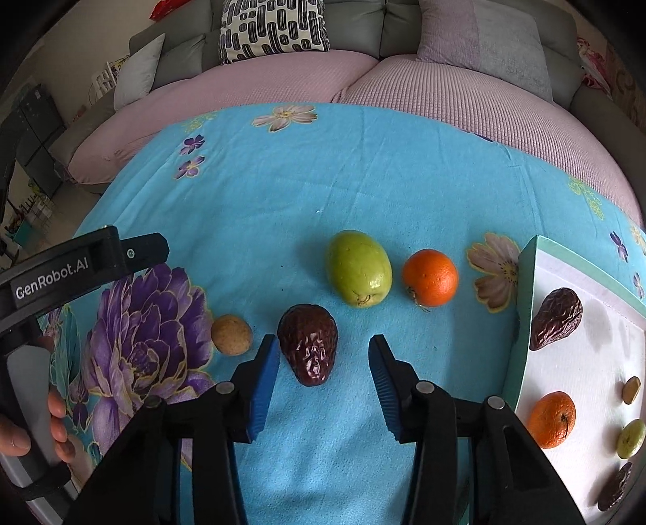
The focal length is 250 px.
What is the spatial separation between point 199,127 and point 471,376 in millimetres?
450

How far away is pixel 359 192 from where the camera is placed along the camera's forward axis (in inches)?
7.95

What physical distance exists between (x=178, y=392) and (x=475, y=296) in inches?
8.61

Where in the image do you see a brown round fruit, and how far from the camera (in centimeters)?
(231, 334), 13.7 centimeters

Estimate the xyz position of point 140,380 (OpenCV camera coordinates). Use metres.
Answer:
(-0.142, 0.080, 0.143)

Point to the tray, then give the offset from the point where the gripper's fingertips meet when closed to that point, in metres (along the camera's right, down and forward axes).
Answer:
(525,291), offset (0.135, -0.028, -0.005)

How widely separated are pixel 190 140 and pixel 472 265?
38.8 cm

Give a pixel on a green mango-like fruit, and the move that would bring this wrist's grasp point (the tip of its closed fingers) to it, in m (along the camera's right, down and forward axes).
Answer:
[358,269], offset (0.019, -0.041, 0.007)

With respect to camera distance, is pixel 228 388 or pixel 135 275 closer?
pixel 228 388

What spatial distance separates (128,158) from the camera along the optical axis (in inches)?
21.65

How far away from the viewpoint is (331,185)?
0.209 metres

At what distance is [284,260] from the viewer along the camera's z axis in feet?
0.591

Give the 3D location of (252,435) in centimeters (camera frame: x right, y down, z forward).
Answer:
(-2.2, 4.9, 6.3)

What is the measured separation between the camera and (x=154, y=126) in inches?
18.24

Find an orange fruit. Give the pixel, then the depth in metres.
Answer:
[430, 278], 0.132 metres

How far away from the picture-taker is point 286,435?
123mm

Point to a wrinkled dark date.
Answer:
(557, 319)

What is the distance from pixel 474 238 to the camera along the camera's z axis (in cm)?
17.0

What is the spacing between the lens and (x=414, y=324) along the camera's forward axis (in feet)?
0.479

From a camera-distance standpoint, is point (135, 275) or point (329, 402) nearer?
point (329, 402)

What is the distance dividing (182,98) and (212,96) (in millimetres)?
165

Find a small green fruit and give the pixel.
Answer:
[631, 438]

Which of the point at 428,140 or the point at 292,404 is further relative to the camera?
the point at 428,140
